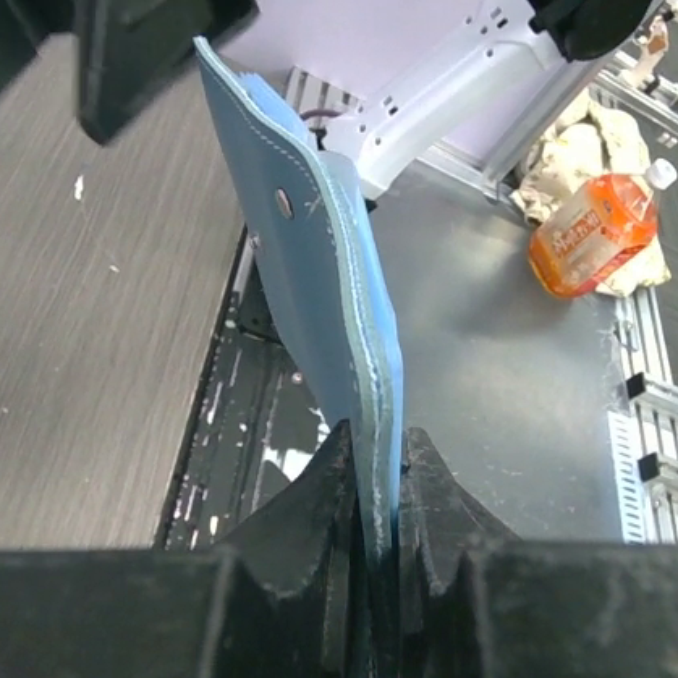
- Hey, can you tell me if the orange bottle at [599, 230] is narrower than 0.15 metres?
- yes
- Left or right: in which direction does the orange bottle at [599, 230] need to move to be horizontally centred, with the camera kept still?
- left
